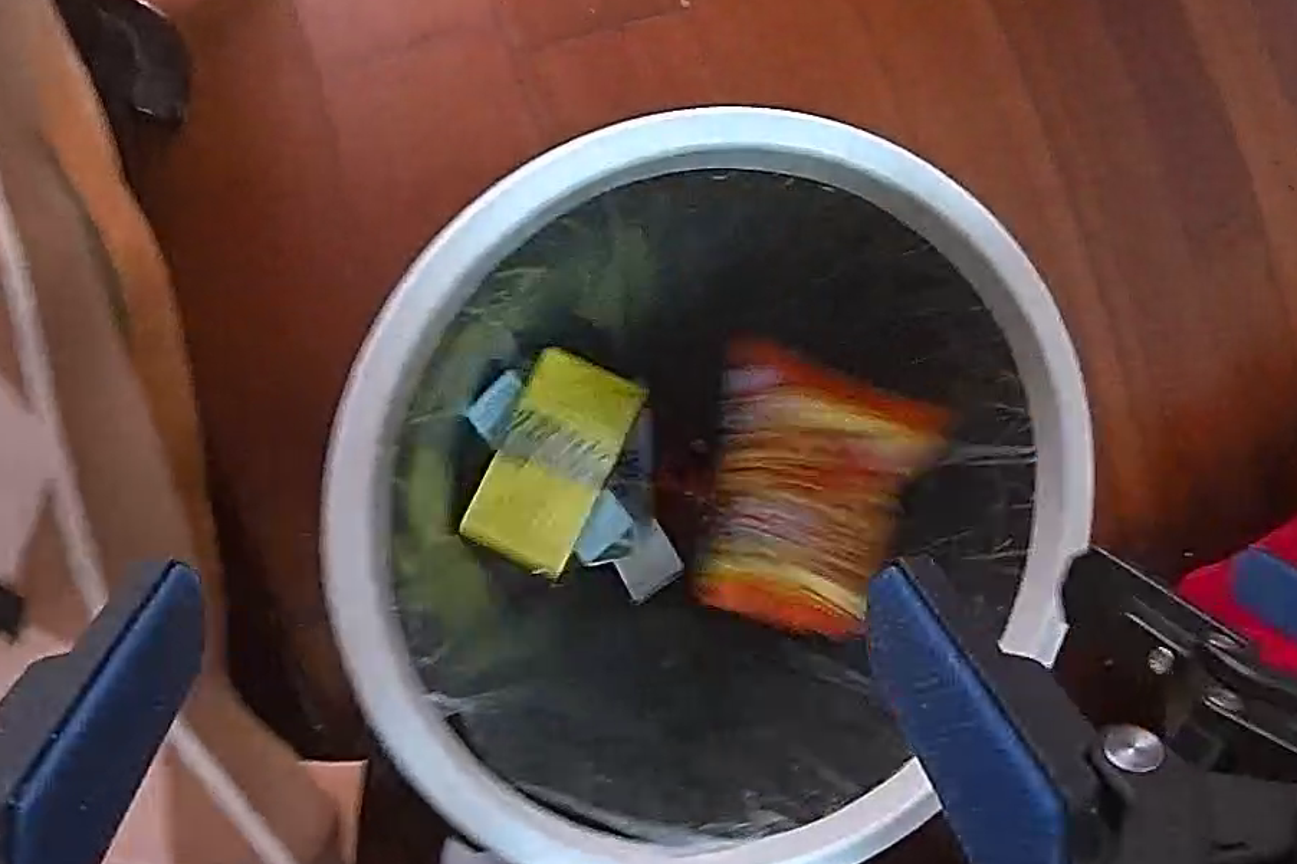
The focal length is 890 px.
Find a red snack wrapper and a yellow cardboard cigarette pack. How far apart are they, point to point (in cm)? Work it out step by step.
Red snack wrapper: at (823, 453), depth ≈ 32.9 cm
Yellow cardboard cigarette pack: at (575, 414), depth ≈ 42.7 cm
Offset in the image plane ≈ 9.2 cm
Depth offset = 42.7 - 32.9 = 9.8 cm
Distance = √(offset in the image plane² + depth offset²) = √(9.2² + 9.8²) = 13.4 cm
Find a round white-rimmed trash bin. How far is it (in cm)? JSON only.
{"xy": [807, 232], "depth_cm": 31.0}
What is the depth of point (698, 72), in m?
0.55
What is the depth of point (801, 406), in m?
0.33
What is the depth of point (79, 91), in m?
0.27
